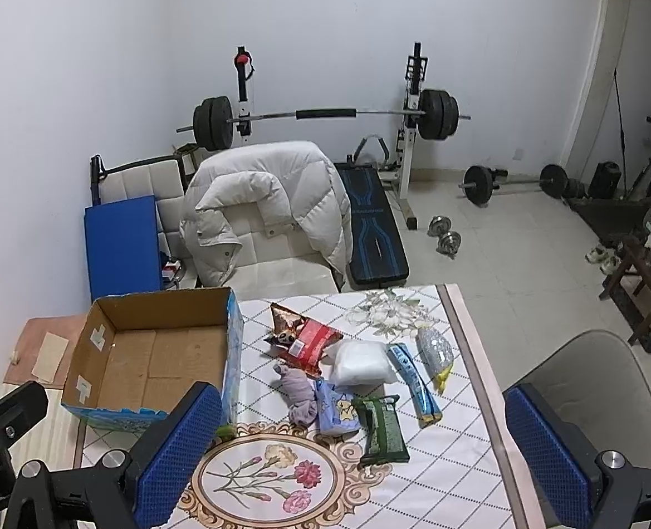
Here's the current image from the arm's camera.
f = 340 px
which nearer point [533, 150] vs point [598, 390]: point [598, 390]
depth of point [450, 474]: 45cm
nearer to lens (point [164, 392] / point [596, 461]): point [596, 461]
greater camera distance (point [630, 389], point [611, 153]): point [611, 153]
